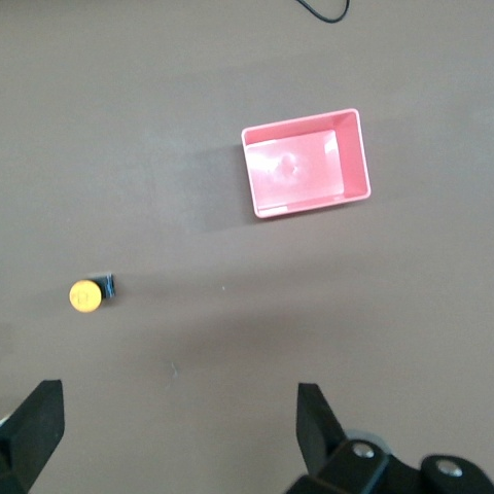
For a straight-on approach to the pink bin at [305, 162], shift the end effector 6 in to the right and 5 in up.
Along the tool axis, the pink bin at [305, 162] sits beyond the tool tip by 16 in.
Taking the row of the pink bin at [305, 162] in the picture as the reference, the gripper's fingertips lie below it.
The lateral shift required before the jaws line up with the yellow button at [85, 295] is 5 in to the left.
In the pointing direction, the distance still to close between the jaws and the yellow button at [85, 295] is 13 in.
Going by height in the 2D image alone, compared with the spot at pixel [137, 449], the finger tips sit higher.
